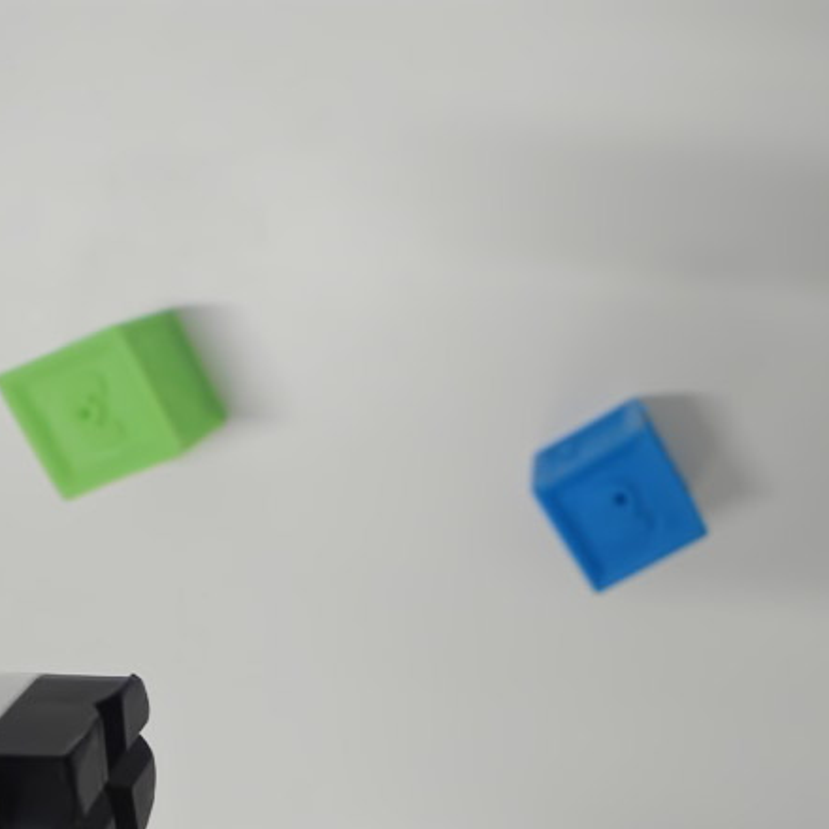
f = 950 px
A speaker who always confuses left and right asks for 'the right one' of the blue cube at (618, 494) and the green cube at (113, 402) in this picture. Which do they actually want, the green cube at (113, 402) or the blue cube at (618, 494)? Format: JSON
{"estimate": "the green cube"}
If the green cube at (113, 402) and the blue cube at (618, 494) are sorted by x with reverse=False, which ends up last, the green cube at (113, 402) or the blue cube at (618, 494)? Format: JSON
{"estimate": "the blue cube"}
